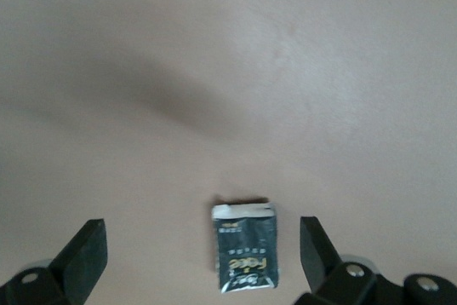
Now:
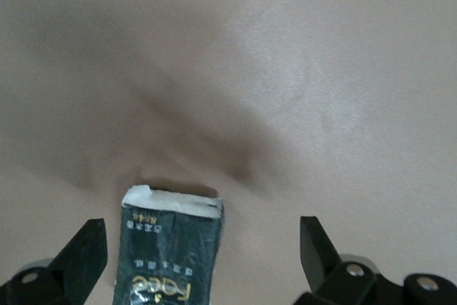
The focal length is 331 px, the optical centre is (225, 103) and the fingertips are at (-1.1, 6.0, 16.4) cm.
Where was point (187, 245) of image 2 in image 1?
[258, 235]
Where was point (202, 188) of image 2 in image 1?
[258, 198]
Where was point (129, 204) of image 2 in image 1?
[218, 218]
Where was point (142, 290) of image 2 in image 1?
[236, 267]
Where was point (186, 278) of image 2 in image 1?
[261, 255]
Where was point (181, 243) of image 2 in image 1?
[255, 235]
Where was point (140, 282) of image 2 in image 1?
[234, 263]
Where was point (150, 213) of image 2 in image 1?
[232, 221]
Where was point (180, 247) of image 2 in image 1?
[254, 237]
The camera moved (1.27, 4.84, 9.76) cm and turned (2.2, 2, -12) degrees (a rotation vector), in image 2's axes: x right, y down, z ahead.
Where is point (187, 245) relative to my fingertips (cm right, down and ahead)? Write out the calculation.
Same point in image 1: (258, 235)
Lens distortion: small
Without the rotation = (258, 235) rotated by (-2.2, -2, 12) degrees = (217, 253)
Parallax in x = 217 - 187 = 30 px
Pixels from centre = 217 - 225 = -8 px
Depth = (focal length × move right - pixels from centre × move ahead) / parallax = (331 × 1.27 - (-8) × 9.76) / 30 = (420.37 - (-78.08)) / 30 = 498.45 / 30 = 16.6 cm
Right of the camera = (x - centre x) × depth / focal length = (187 - 225) × 16.6 / 331 = -1.9 cm
Down from the camera = (y - centre y) × depth / focal length = (245 - 103) × 16.6 / 331 = 7.1 cm
Offset = (right, down, depth) - fingertips = (-1.9, 7.1, 16.6) - (-1.1, 6.0, 16.4) = (-0.8, 1.1, 0.2) cm
Is that point where the fingertips would close? maybe
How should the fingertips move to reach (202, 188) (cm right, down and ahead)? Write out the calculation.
Same point in image 1: (258, 198)
Lens distortion: small
Without the rotation = (258, 198) rotated by (-2.2, -2, 12) degrees = (225, 215)
Parallax in y = 215 - 188 = 27 px
Pixels from centre = 215 - 103 = 112 px
Depth = (focal length × move down - pixels from centre × move ahead) / parallax = (331 × 4.84 - 112 × 9.76) / 27 = (1602.04 - 1093.12) / 27 = 508.92 / 27 = 18.8 cm
Right of the camera = (x - centre x) × depth / focal length = (202 - 225) × 18.8 / 331 = -1.3 cm
Down from the camera = (y - centre y) × depth / focal length = (188 - 103) × 18.8 / 331 = 4.8 cm
Offset = (right, down, depth) - fingertips = (-1.3, 4.8, 18.8) - (-1.1, 6.0, 16.4) = (-0.2, -1.2, 2.4) cm
Is that point where the fingertips would close? no
